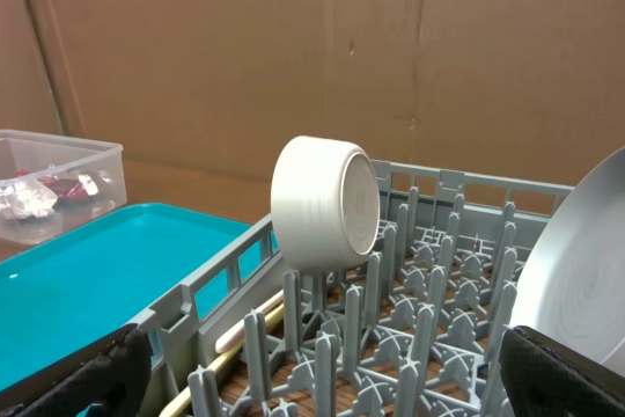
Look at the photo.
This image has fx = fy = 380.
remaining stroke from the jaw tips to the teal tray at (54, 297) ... 252 mm
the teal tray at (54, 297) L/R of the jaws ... Left
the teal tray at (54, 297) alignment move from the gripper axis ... 294 mm left, then 185 mm down
